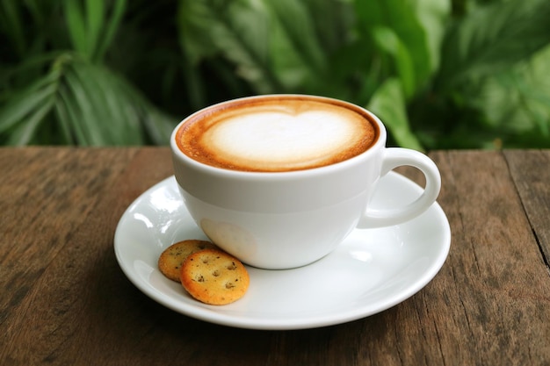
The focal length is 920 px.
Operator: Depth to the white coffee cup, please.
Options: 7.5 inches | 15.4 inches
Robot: 15.4 inches
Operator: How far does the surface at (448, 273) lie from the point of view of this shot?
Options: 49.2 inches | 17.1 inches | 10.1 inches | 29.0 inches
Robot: 17.1 inches
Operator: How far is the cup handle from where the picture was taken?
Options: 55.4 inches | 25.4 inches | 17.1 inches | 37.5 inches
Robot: 17.1 inches
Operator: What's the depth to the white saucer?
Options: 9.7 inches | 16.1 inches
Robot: 16.1 inches
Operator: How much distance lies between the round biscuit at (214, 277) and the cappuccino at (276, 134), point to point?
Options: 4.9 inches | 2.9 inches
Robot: 2.9 inches
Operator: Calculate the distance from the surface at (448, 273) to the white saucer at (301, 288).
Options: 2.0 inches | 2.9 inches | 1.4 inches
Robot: 2.9 inches
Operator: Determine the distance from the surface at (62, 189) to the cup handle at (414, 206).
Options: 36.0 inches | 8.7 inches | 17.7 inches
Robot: 8.7 inches
